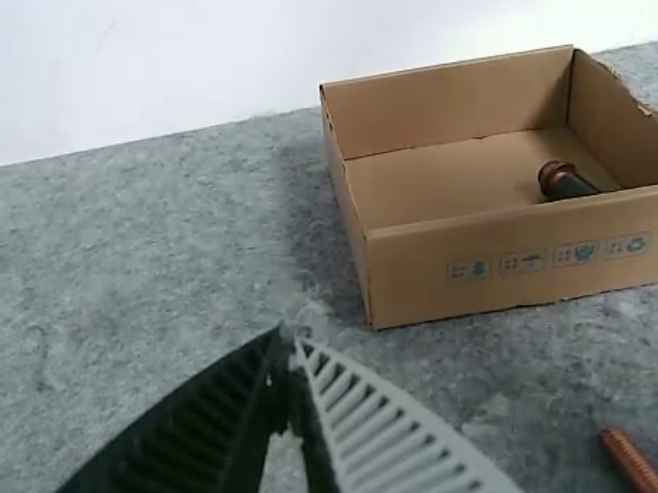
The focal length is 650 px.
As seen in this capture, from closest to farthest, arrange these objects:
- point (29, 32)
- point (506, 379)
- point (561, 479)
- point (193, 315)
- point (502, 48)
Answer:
1. point (561, 479)
2. point (506, 379)
3. point (193, 315)
4. point (29, 32)
5. point (502, 48)

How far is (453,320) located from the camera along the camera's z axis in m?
0.282

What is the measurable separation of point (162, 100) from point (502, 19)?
23.8cm

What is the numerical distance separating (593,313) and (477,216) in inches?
2.81

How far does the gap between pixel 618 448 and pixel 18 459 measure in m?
0.218

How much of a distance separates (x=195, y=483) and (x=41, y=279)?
0.281 metres

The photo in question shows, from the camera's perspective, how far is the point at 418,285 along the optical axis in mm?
267

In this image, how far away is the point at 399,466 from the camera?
0.091 meters

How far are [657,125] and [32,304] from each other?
1.019ft

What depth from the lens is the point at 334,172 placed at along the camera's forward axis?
0.344 metres

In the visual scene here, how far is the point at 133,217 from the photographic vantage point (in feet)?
1.225

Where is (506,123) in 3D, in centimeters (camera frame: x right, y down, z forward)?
(10.7, -7.4, 39.2)

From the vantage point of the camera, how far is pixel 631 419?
0.770 feet

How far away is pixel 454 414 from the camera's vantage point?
24.4cm

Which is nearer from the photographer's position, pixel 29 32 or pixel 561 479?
pixel 561 479

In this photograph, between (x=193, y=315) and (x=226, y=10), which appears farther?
(x=226, y=10)

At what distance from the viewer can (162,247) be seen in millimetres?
347

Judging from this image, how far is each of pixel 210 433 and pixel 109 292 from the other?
24.0 centimetres

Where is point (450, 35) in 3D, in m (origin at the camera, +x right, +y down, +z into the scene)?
(0.083, -0.145, 0.448)

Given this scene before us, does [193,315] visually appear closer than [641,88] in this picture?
Yes

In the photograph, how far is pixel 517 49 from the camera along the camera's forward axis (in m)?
0.465

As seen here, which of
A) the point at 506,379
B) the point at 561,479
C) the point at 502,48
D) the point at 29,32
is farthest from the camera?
the point at 502,48

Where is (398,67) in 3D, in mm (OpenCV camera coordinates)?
(48, -125, 455)
